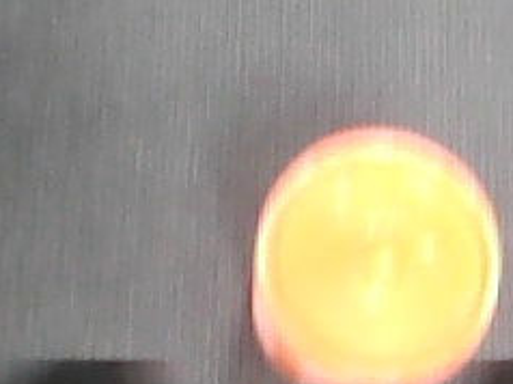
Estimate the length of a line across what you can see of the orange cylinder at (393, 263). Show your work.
Real size ~ 4.5 cm
Opposite edges: (253, 263), (501, 263)
Size in pixels = 501 - 253 = 248 px
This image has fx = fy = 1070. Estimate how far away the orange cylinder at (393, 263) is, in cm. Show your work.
Depth = focal length * real size / size in pixels = 1070 * 4.5 / 248 = 19.4 cm
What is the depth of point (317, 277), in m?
0.19
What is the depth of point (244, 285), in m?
0.26
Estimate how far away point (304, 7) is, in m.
0.28
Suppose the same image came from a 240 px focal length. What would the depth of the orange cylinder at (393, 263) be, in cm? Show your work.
Depth = focal length * real size / size in pixels = 240 * 4.5 / 248 = 4.4 cm
